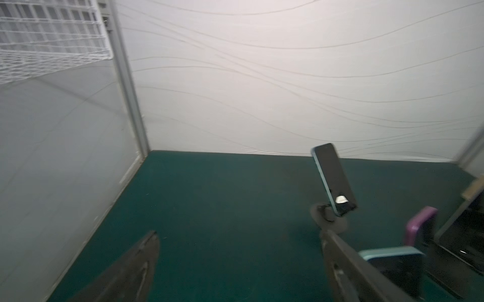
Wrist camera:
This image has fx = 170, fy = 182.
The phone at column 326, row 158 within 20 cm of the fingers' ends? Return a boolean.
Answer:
False
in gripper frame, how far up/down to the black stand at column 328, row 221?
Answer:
25.2 cm down
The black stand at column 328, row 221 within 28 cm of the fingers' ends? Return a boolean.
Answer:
False
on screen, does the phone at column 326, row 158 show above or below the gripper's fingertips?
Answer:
Above
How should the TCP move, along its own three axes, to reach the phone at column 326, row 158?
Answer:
20.5 cm right, then 11.3 cm down, then 26.8 cm forward
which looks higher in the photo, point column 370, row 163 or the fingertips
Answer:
Point column 370, row 163
